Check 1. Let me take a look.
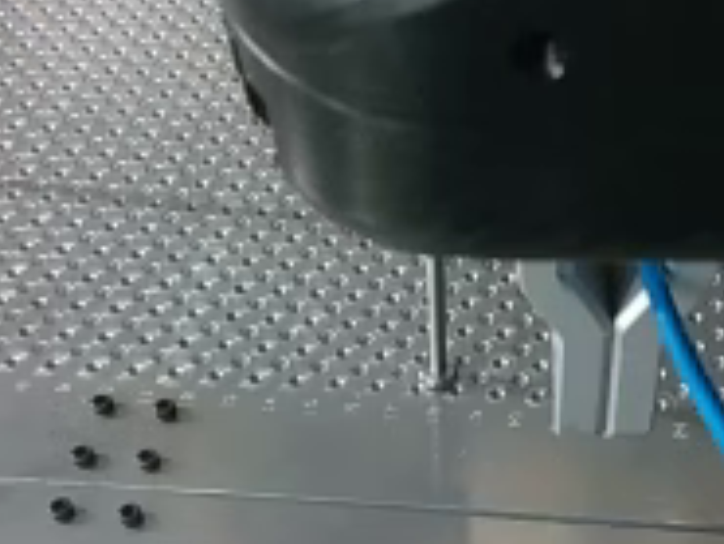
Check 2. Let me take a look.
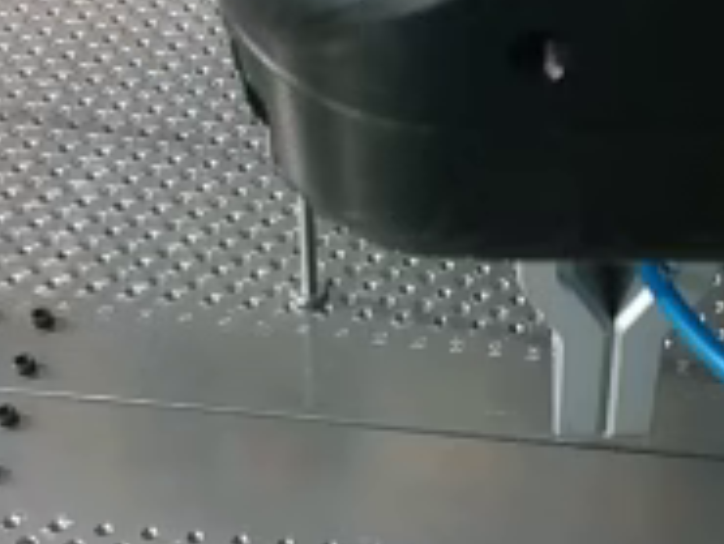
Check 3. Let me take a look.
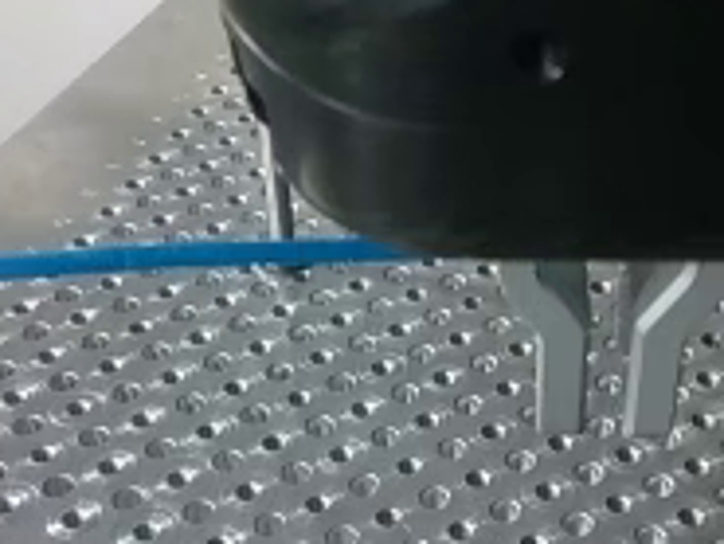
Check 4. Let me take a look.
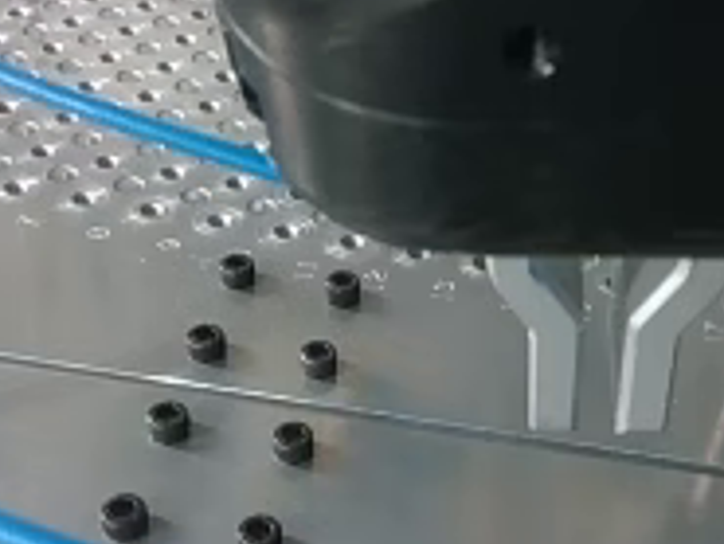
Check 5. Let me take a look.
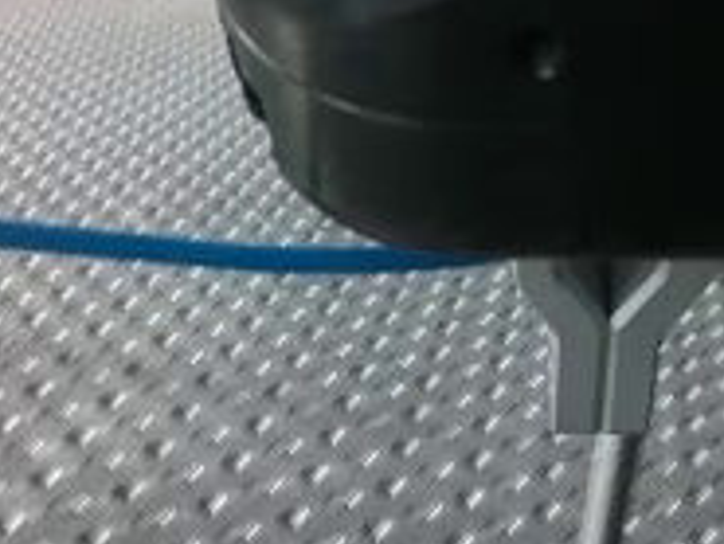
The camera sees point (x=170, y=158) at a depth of 52.0 cm.
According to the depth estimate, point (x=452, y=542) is 28.0 cm from the camera.
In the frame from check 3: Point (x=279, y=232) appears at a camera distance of 41.0 cm.
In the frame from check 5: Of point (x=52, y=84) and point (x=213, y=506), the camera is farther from point (x=52, y=84).
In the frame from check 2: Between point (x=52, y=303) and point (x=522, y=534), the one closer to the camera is point (x=522, y=534).
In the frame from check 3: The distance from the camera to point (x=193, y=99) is 51.7 cm.
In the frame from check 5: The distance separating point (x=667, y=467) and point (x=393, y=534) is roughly 8.5 cm.
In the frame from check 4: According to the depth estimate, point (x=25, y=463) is 28.8 cm from the camera.
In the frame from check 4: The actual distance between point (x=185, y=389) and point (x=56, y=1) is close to 20.8 cm.
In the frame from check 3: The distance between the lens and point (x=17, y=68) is 168.2 cm.
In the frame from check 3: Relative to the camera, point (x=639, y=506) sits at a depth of 31.7 cm.
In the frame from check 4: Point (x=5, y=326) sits 32.5 cm from the camera.
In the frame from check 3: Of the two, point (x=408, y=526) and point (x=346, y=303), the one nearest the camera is point (x=408, y=526).
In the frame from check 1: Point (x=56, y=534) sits 54.1 cm from the camera.
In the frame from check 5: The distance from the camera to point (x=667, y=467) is 31.7 cm.
